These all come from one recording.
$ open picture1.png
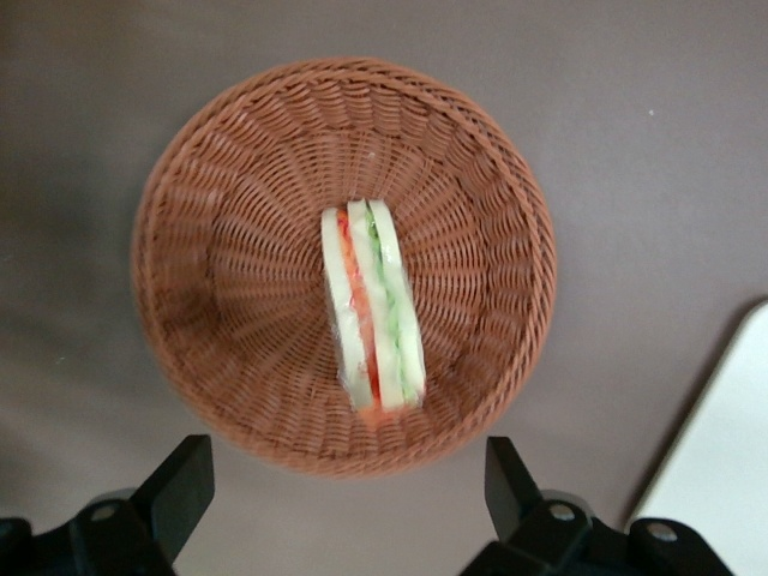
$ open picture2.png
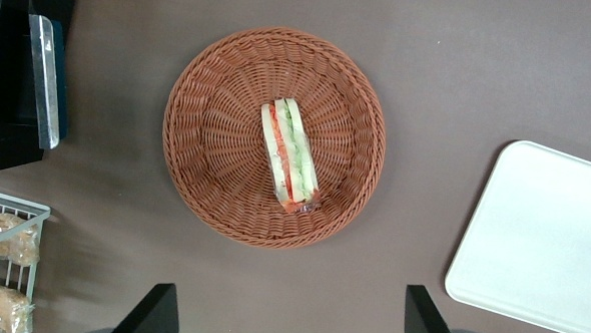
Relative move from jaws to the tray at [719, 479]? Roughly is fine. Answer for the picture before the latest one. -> right: 30cm, down: 14cm and forward: 21cm
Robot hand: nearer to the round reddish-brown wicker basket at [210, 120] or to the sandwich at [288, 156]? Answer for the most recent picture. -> the sandwich
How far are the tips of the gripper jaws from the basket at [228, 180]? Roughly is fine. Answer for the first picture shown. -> approximately 24cm
